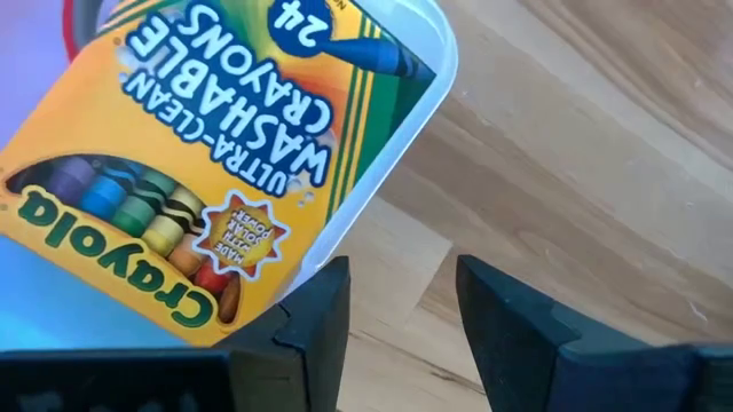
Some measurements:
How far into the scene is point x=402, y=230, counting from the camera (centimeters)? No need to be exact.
16
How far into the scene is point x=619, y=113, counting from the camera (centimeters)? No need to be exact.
17
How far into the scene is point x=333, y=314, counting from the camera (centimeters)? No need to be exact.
8
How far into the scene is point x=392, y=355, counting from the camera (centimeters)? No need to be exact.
17
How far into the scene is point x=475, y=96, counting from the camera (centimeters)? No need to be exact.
16
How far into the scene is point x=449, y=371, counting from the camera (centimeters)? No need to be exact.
17
